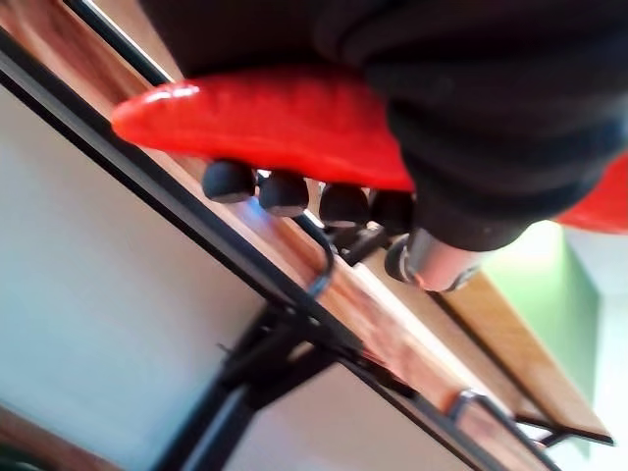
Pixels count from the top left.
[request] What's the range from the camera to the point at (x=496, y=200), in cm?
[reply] 6.1 centimetres
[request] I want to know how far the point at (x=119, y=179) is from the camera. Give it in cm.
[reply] 17.9 centimetres
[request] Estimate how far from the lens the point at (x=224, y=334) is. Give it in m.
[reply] 0.212 metres
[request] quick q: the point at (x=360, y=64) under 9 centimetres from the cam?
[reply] yes
